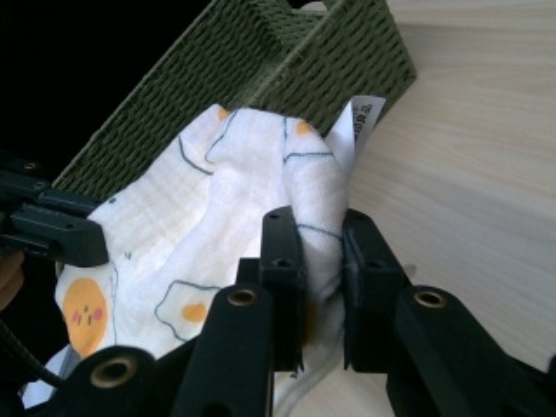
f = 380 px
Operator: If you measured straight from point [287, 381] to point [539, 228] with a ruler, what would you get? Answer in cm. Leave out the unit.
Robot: 24.0
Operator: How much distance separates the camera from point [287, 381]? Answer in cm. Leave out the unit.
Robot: 8.4
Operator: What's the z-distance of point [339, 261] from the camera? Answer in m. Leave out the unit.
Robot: 0.090
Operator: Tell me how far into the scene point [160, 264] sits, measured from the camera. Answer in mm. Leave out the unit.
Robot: 144
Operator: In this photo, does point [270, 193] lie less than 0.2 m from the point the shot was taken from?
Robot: Yes
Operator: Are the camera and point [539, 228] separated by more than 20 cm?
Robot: Yes
